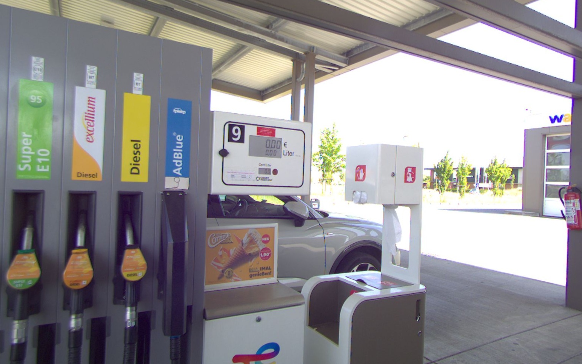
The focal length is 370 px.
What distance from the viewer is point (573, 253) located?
4502 mm

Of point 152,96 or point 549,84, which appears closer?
point 152,96

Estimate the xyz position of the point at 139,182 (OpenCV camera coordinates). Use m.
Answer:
(-0.55, 0.00, 1.34)

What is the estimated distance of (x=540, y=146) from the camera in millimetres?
16791

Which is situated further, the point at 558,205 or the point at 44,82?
the point at 558,205

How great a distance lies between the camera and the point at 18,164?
44.3 inches

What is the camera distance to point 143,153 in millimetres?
1384

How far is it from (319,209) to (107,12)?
2488mm

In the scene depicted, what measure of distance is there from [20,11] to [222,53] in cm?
69

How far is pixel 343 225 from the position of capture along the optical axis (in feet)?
12.4

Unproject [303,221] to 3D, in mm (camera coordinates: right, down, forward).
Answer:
(120, 367, 3634)

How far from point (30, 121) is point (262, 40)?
94 cm

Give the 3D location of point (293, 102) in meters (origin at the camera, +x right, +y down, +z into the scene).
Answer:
(0.06, -2.17, 10.49)

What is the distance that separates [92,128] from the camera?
55.7 inches

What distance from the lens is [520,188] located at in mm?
17382

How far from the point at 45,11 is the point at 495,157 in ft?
174

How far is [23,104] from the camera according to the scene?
1.31m

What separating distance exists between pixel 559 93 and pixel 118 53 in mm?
4864

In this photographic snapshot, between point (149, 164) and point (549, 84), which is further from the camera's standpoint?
point (549, 84)

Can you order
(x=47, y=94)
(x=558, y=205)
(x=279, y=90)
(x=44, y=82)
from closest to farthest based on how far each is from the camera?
1. (x=44, y=82)
2. (x=47, y=94)
3. (x=279, y=90)
4. (x=558, y=205)

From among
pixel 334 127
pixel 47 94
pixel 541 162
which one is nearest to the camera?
pixel 47 94

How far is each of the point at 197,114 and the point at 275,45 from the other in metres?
0.45

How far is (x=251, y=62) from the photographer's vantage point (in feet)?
5.46
